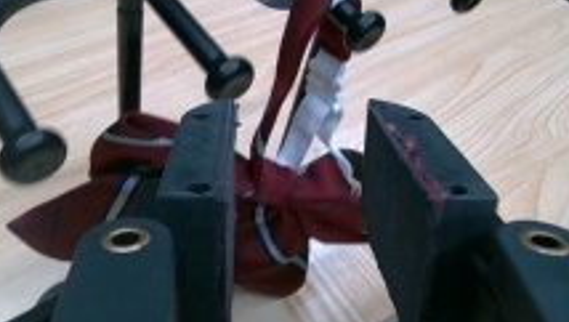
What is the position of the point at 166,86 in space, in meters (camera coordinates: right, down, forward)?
(-0.081, -0.051, 0.388)

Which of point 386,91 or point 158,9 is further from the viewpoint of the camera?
point 386,91

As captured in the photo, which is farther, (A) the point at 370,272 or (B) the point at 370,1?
(B) the point at 370,1

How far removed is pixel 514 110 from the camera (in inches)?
17.13

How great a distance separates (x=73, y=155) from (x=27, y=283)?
84 millimetres

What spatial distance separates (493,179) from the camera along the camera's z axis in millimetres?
386

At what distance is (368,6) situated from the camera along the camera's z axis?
48.8 centimetres

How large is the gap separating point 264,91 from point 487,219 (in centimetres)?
33.1

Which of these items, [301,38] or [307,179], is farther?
[307,179]

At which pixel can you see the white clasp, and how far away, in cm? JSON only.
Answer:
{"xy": [317, 99], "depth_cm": 20.8}

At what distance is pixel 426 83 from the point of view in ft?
1.43

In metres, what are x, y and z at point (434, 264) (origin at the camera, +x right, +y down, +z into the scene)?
(0.020, 0.013, 0.079)

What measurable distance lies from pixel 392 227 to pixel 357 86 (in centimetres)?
33.8

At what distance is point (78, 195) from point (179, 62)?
0.724 ft

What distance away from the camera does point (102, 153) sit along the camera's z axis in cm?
18.4

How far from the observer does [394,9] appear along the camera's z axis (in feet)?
1.62

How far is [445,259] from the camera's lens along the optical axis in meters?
0.08

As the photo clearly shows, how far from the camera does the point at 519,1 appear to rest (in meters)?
0.54

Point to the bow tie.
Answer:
[267, 203]
